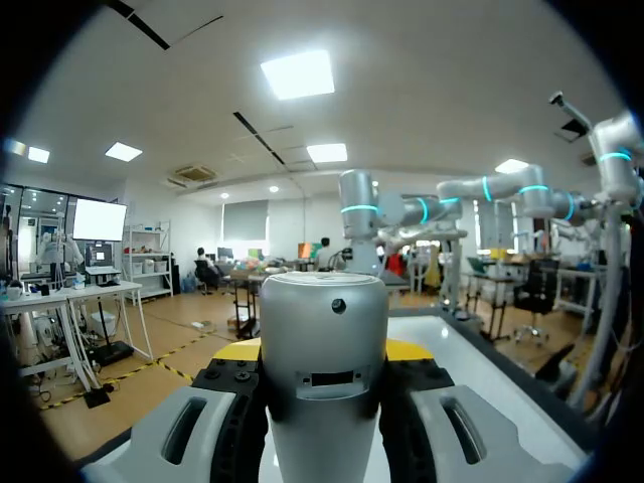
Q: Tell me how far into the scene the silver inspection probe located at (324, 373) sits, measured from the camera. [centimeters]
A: approx. 6.6 cm
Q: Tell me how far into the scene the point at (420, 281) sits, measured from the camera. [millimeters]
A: approx. 3984 mm
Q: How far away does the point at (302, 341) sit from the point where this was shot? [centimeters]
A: approx. 6.7 cm
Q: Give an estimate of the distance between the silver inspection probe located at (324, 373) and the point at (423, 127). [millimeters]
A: approx. 3111 mm
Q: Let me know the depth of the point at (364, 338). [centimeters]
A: approx. 6.9 cm
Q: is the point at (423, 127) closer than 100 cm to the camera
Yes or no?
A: no
